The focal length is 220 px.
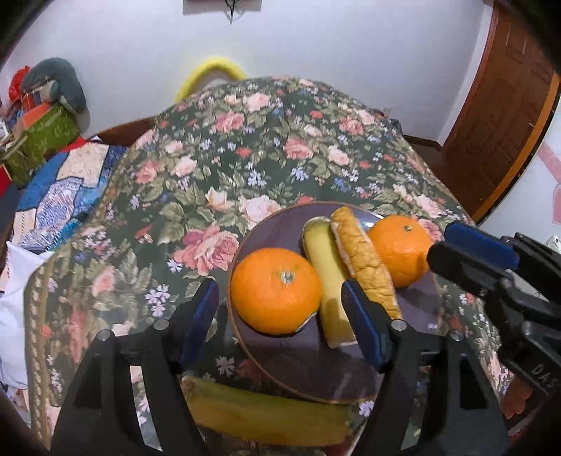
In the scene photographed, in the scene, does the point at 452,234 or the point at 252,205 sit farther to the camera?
the point at 252,205

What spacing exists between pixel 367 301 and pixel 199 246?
0.160 meters

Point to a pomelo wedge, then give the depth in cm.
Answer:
(365, 260), 13.3 cm

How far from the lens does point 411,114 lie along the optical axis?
143.3 cm

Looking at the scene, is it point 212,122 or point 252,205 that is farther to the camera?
point 212,122

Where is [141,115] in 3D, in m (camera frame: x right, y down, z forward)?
(-0.874, -0.689, 1.004)

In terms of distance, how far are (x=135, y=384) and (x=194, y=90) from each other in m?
1.338

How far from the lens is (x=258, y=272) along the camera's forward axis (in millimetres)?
133

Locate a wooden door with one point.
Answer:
(508, 105)

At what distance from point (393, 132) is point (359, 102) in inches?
5.01

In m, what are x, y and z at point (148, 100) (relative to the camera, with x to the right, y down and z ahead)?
(-0.799, -0.754, 0.948)

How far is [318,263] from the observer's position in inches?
6.63

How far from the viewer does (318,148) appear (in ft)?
1.080

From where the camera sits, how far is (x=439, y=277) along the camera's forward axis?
0.187 m

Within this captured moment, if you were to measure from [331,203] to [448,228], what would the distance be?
136 mm

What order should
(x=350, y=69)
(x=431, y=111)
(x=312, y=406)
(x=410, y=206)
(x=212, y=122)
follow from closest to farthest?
(x=312, y=406)
(x=410, y=206)
(x=212, y=122)
(x=350, y=69)
(x=431, y=111)

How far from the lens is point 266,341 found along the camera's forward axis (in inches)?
5.53

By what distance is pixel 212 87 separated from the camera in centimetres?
44.3

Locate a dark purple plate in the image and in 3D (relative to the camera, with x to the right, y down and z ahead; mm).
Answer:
(281, 368), at (0, 97, 124)

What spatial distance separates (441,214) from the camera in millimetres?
270

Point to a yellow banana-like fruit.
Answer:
(267, 417)
